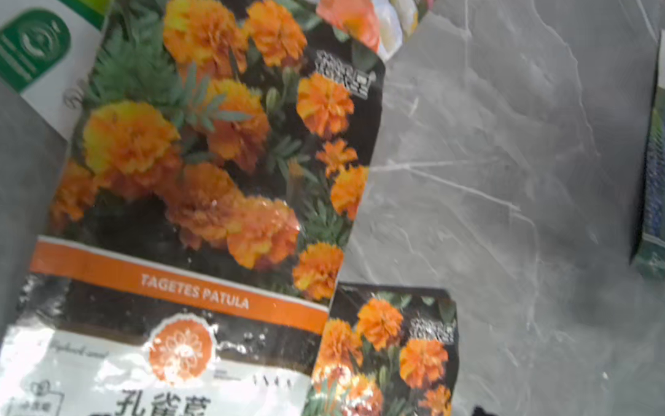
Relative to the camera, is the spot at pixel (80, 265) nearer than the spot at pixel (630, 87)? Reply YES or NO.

YES

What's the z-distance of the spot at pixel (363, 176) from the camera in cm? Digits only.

18.0

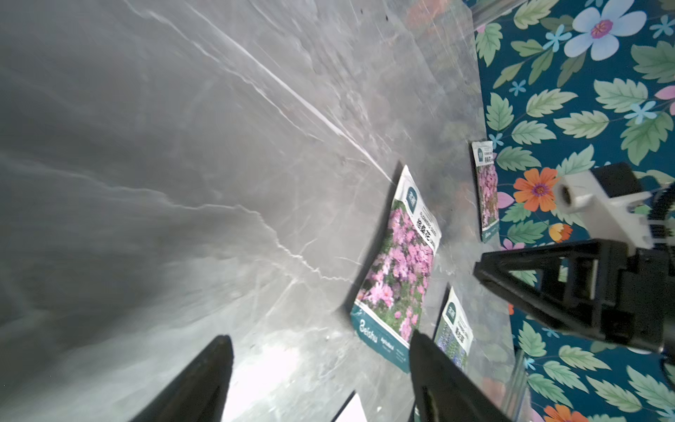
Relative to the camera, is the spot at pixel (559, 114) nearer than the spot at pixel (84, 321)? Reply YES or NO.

NO

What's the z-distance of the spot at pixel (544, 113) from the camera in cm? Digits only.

47.5

